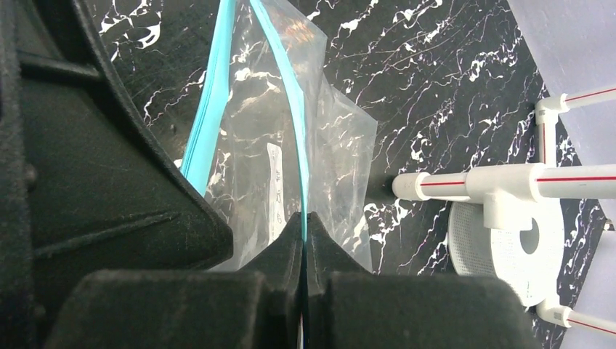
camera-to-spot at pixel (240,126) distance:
31.8 cm
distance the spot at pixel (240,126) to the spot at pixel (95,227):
24.4 cm
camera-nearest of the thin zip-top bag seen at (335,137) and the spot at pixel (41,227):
the spot at pixel (41,227)
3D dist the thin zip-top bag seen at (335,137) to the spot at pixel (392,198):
11.9 cm
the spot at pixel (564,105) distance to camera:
56.3 cm
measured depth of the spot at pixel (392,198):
41.3 cm
